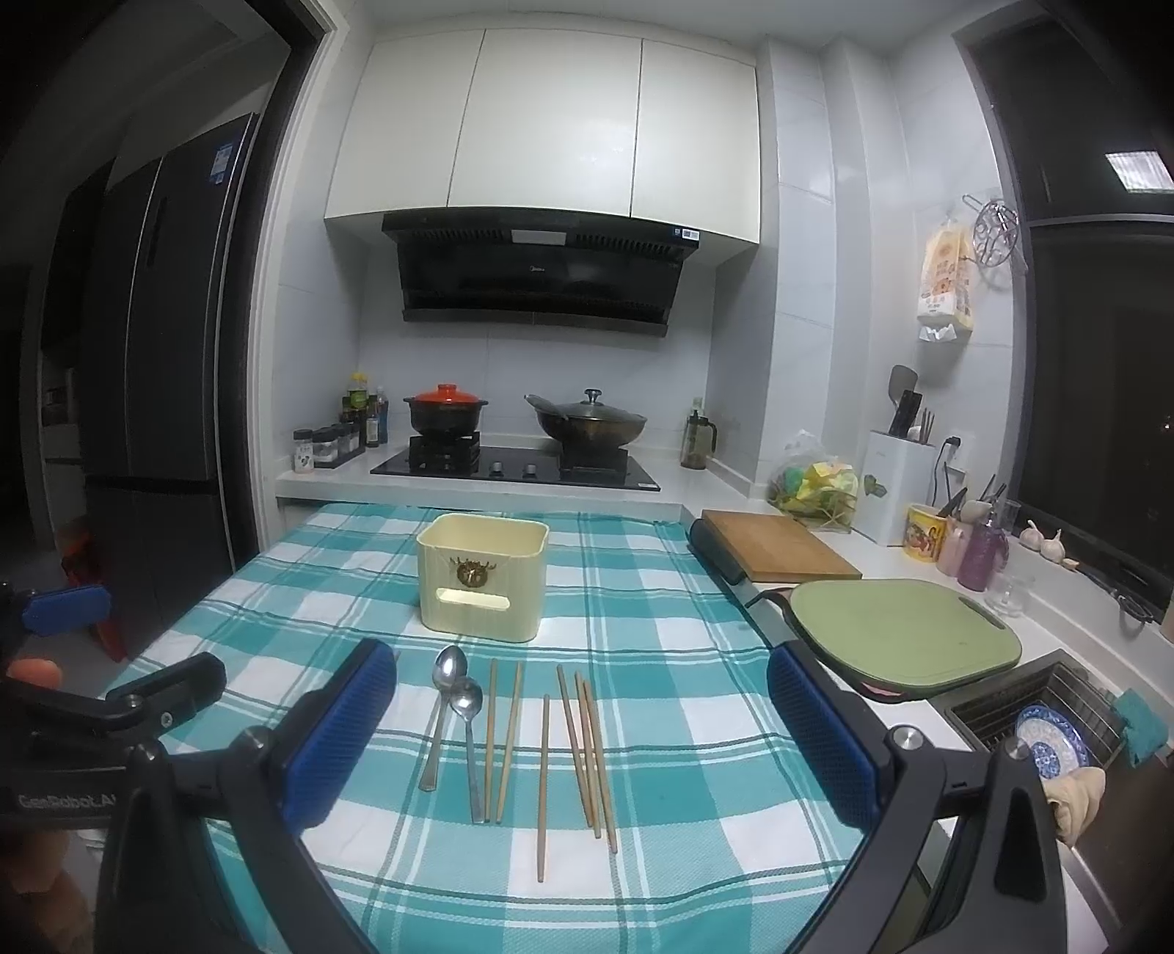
- Would getting the wooden board seen at (772, 548) to the green cutting board seen at (907, 637) involve moving it closer to the camera or farther from the camera?
- closer
- Which side of the image would the cream utensil box seen at (483, 568) move toward on its way to the green cutting board seen at (907, 637), the left or the right?
- right
- Please say whether the cream utensil box seen at (483, 568) appears left or right of the wooden board seen at (772, 548) in the photo.
- left
- Is the cream utensil box seen at (483, 568) under 7 cm wide? (Y/N)
- N
